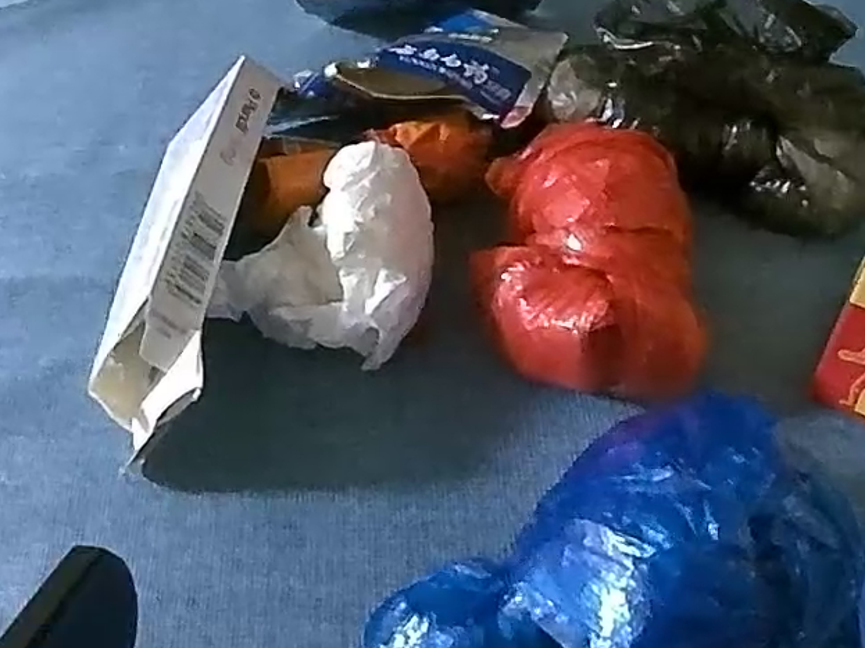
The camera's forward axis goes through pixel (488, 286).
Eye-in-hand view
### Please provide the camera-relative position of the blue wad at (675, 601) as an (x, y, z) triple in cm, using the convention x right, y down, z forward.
[2.9, 4.8, 13.2]

